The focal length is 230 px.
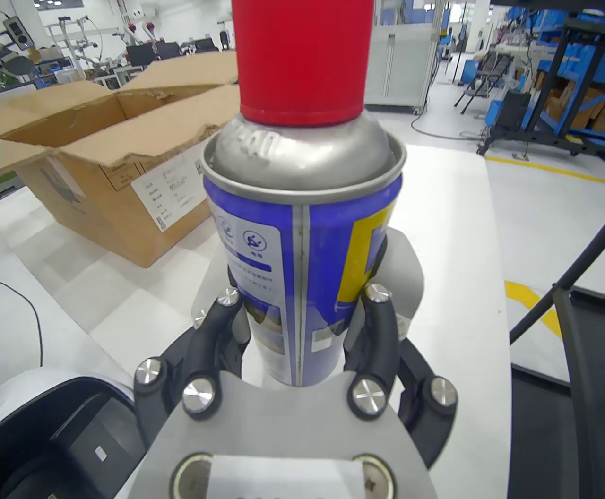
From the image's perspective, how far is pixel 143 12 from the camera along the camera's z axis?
4.40m

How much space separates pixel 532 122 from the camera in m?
1.72

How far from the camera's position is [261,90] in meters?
0.05

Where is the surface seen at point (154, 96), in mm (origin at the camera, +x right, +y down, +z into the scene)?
(-260, -259, 383)

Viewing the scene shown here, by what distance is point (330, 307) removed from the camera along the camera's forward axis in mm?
84

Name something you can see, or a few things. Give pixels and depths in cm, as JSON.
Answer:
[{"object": "box", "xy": [109, 156], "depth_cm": 14.8}]

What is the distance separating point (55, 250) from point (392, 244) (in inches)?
19.14

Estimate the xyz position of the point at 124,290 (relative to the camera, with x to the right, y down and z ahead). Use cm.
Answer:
(-21.3, 6.2, 26.3)

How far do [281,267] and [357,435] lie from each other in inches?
1.81

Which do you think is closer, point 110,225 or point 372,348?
point 372,348

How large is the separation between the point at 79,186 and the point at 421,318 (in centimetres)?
35.5

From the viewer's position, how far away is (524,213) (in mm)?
1298

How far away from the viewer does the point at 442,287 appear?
232 millimetres

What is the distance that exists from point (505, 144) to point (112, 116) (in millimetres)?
2942

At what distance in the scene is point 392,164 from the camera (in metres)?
0.07

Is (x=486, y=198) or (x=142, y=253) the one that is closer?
(x=142, y=253)

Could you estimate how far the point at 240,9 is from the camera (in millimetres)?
46

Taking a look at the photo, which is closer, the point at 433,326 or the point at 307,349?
the point at 307,349
